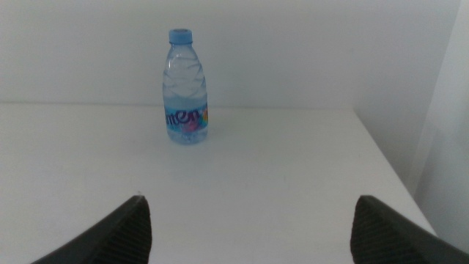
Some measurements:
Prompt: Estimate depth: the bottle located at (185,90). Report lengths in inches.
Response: Depth: 19.0 in.

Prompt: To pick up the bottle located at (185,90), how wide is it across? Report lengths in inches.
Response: Roughly 2.5 in.

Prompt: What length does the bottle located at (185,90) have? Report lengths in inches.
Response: It comes to about 6.8 in.

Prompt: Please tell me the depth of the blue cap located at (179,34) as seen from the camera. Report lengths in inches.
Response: The blue cap located at (179,34) sits about 18.2 in away.

